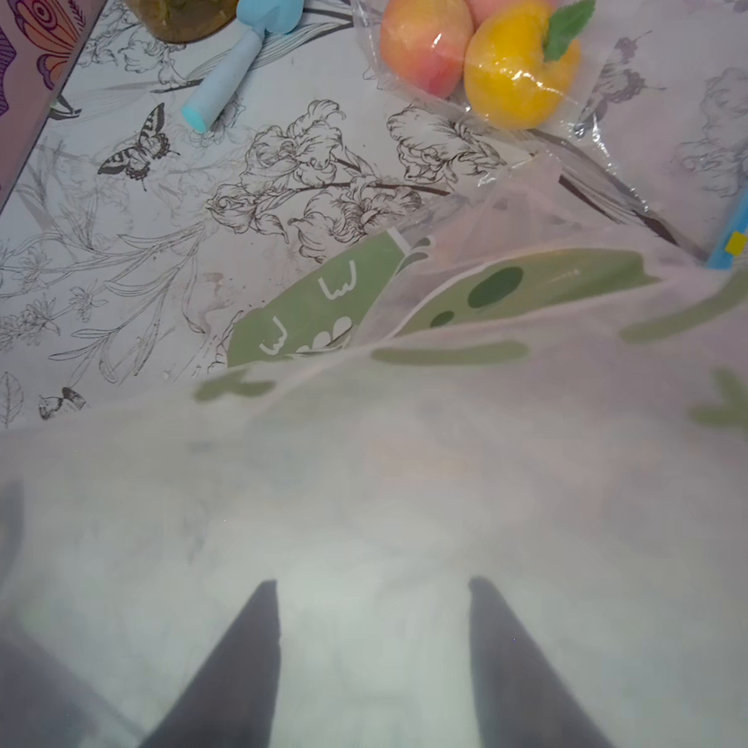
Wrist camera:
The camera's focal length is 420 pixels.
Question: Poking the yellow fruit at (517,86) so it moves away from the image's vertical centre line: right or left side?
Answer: left

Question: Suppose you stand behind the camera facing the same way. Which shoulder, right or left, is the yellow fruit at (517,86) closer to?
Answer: right

